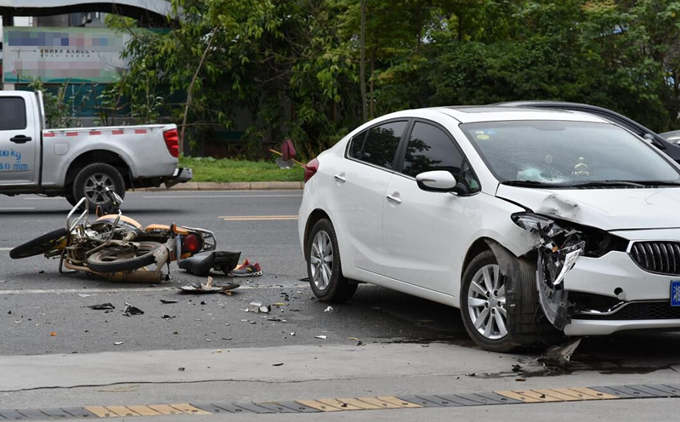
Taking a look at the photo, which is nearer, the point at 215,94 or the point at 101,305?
the point at 101,305

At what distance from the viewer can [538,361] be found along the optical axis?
12.4m

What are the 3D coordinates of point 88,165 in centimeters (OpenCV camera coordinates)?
(-378, -68, 3036)

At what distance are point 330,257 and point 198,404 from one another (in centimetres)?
631

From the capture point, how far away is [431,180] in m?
13.7

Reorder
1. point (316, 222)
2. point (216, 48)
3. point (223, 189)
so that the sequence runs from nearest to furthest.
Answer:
point (316, 222), point (223, 189), point (216, 48)

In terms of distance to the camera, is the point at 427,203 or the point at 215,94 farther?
the point at 215,94

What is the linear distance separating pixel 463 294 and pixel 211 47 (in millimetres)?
46070

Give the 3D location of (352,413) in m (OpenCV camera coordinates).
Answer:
(0.06, 1.02, 10.18)

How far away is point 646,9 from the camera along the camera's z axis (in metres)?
49.1

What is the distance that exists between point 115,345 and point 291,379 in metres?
2.26

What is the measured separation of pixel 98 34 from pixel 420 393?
51.3 m

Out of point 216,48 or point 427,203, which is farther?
point 216,48

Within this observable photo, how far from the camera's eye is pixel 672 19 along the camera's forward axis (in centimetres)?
4891

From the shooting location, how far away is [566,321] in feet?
40.0

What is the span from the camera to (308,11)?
60447 millimetres

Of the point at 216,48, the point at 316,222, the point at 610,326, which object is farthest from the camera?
the point at 216,48

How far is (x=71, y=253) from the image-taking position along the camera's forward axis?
1857cm

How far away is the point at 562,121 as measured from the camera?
1501 centimetres

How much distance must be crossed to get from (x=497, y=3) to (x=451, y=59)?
17.3ft

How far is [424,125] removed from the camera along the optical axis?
15.3m

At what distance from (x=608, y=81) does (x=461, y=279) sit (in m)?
33.4

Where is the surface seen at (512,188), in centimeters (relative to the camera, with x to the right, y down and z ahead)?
(113, -15, 1319)
